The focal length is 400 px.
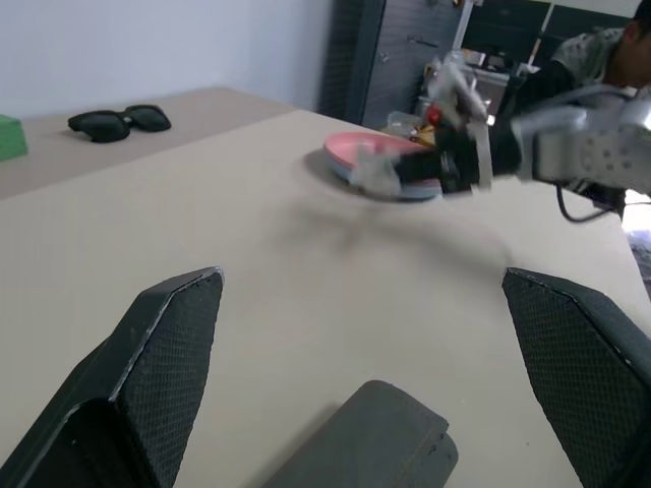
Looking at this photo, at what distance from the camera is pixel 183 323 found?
0.255ft

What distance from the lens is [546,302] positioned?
83mm

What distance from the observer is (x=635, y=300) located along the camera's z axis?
398 mm

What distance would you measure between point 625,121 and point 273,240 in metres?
0.309

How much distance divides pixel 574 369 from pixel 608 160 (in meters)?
0.322

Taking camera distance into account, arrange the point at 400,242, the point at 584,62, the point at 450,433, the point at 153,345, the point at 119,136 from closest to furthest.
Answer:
the point at 153,345 → the point at 450,433 → the point at 400,242 → the point at 119,136 → the point at 584,62

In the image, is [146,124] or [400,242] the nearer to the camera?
[400,242]

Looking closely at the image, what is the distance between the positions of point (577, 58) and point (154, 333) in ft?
4.712

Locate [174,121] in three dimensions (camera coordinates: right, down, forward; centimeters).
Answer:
(-25.0, -20.4, 65.3)

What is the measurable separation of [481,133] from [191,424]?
336 millimetres

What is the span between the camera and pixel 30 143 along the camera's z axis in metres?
0.495

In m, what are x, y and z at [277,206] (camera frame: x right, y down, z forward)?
(-0.055, -0.043, 0.447)

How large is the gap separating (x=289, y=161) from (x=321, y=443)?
0.446m

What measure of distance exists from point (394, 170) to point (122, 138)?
390mm

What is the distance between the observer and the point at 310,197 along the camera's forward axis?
48.1cm

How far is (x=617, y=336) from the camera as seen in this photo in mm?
65

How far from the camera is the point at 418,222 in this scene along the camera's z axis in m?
0.468

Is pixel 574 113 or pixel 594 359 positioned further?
pixel 574 113

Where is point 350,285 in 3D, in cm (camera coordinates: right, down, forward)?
(2.0, 3.4, 34.6)

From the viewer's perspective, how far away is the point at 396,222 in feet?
1.508

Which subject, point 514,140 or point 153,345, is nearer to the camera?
point 153,345

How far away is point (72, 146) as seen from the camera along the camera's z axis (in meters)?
0.509

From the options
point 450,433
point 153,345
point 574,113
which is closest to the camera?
point 153,345
